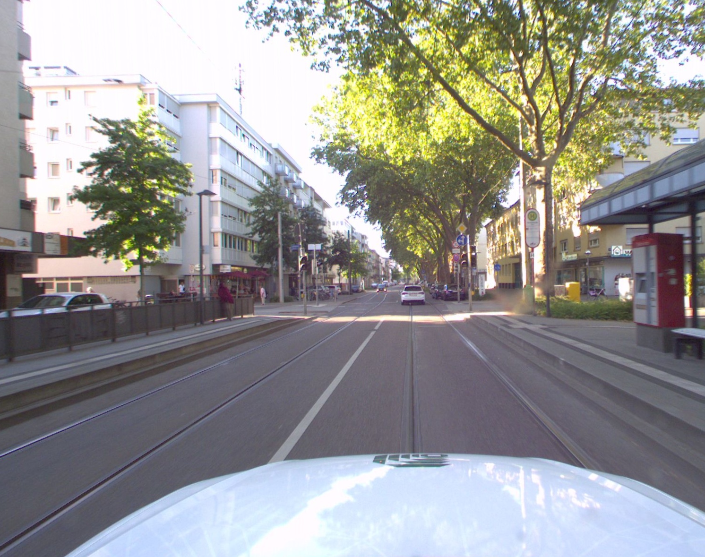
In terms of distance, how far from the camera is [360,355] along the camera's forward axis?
10.0m

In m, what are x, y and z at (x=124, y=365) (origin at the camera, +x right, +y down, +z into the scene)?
(-3.74, 1.43, 8.15)

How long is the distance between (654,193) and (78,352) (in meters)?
11.1

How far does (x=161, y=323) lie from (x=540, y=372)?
1098 cm

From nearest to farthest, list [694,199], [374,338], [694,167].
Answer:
[694,167] → [694,199] → [374,338]

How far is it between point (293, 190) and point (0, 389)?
196ft

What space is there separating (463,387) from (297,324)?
41.4 feet

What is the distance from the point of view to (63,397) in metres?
6.62

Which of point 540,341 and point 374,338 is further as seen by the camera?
point 374,338

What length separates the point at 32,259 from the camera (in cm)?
2022

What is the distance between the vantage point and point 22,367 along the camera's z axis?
8.51m

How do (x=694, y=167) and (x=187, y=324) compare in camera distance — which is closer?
(x=694, y=167)

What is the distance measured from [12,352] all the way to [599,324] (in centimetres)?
1328

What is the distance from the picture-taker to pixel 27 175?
74.4 feet

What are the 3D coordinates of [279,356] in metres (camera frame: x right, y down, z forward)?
(-1.54, 1.70, 10.31)

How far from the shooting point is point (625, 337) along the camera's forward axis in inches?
350

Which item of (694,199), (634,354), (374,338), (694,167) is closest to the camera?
(694,167)

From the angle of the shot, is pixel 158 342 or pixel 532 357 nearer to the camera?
pixel 532 357

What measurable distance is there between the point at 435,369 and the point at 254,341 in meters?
6.69

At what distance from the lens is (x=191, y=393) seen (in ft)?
23.5

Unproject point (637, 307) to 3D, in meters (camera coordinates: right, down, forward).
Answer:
(5.22, 0.52, 7.79)

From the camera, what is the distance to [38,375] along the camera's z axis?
7.30m

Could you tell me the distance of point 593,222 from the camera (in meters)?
7.72
